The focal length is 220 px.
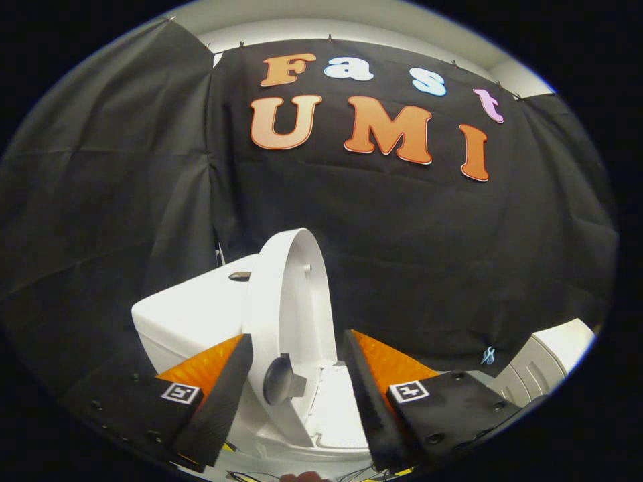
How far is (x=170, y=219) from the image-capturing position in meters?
0.794

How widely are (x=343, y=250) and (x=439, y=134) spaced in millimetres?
869

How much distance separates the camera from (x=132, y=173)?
1.825 ft

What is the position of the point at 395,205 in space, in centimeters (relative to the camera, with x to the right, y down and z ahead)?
(35.4, -19.1, 97.5)

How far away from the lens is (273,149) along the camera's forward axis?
0.987 meters

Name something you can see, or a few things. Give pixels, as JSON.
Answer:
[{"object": "white toilet lid", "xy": [295, 294]}, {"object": "round grey knob", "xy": [280, 380]}, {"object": "white tank", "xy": [194, 314]}]

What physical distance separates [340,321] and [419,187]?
3.112 feet

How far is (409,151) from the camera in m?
0.892

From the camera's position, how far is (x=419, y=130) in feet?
2.799

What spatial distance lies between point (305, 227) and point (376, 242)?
365 millimetres

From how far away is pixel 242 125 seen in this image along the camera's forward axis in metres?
0.969

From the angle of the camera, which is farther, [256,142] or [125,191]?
[256,142]

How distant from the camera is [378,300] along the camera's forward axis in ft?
3.646

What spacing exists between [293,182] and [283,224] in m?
0.251

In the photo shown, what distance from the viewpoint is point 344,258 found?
3.568ft

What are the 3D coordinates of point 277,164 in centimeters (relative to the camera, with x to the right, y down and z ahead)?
(-21.3, -44.4, 100.6)

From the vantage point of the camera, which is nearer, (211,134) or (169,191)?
(169,191)
